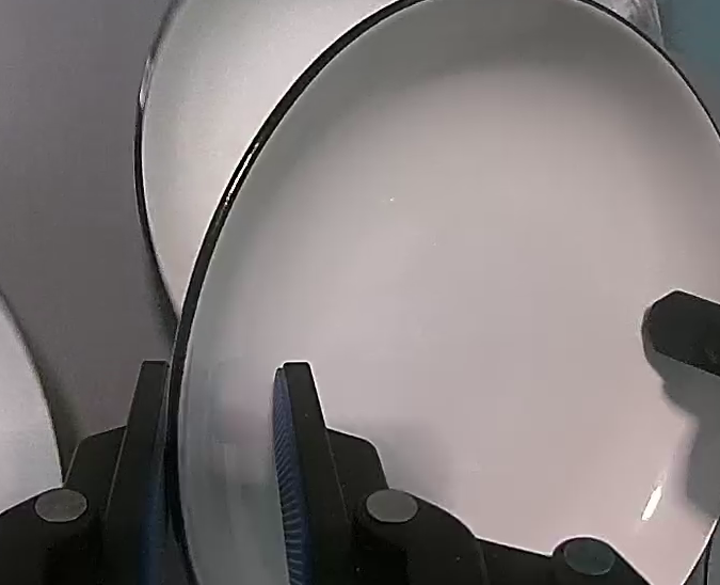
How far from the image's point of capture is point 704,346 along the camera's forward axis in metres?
0.16

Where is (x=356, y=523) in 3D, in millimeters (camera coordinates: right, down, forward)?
(1, 30, 82)

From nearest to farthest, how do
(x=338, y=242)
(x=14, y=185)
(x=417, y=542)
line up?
(x=417, y=542)
(x=338, y=242)
(x=14, y=185)

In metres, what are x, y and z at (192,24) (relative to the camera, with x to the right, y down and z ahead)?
(-0.039, -0.065, 0.145)

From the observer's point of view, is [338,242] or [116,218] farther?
[116,218]

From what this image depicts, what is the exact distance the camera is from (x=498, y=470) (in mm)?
161

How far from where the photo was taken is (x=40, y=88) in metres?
0.16

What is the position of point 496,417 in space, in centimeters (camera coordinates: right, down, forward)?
(3.5, 3.1, 16.0)

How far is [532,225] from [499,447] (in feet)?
0.18

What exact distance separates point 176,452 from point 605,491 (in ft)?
0.41

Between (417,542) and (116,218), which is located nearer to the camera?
(417,542)

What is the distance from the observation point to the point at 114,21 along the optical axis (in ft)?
0.55

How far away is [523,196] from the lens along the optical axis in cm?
15.5

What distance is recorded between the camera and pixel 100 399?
0.553 feet

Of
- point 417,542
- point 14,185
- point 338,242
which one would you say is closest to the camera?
point 417,542

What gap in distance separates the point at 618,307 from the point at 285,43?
0.389 ft

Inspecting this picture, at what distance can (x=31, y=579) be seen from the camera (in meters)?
0.06

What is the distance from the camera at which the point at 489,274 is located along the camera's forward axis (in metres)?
0.15

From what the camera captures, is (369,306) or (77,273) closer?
(369,306)

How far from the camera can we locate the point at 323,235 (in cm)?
13.1

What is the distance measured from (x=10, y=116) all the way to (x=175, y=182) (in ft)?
0.18

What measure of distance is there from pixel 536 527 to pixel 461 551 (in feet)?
0.33

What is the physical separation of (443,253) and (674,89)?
77mm
